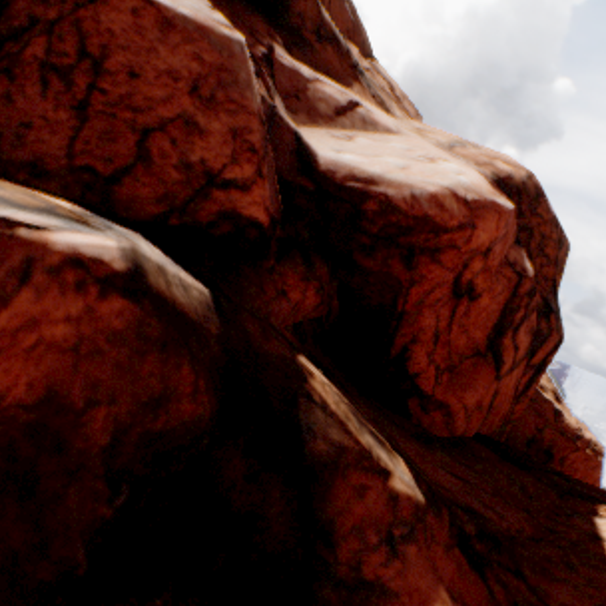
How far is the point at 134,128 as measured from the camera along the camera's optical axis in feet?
35.3

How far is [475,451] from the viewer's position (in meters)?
15.3

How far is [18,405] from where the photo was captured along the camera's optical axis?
700cm

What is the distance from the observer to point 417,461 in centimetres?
1231

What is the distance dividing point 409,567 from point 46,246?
265 inches

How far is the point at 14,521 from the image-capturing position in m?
6.57

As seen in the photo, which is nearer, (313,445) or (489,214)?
(313,445)

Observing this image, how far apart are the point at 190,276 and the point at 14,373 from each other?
104 inches

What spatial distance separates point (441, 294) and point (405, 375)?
196 cm

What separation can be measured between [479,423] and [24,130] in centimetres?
1231

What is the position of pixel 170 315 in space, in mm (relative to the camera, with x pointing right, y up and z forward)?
(-1526, -212, 7623)

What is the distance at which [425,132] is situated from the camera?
21120 millimetres

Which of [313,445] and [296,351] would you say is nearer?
[313,445]

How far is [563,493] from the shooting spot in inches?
591

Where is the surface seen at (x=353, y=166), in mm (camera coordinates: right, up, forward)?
(1084, 2649, 13747)

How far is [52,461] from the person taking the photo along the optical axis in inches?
279

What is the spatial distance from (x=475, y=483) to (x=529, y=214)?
9.89 m

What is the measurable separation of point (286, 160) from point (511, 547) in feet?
29.1

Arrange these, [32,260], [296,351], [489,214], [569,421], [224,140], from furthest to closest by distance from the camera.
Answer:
[569,421]
[489,214]
[224,140]
[296,351]
[32,260]

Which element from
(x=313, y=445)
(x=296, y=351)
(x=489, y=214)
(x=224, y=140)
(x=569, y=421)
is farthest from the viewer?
(x=569, y=421)

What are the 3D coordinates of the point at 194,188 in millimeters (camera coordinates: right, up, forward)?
(-1723, 1738, 10963)

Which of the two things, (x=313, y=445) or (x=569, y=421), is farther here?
(x=569, y=421)

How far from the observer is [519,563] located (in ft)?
36.5
